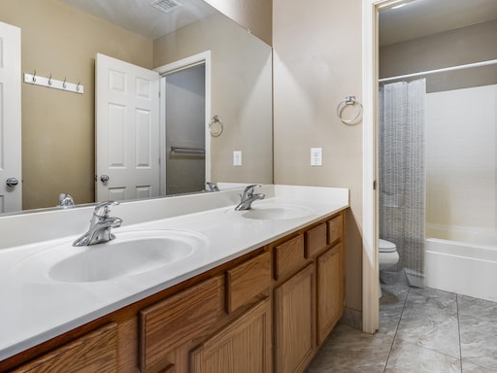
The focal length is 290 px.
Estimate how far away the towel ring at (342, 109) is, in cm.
176.8
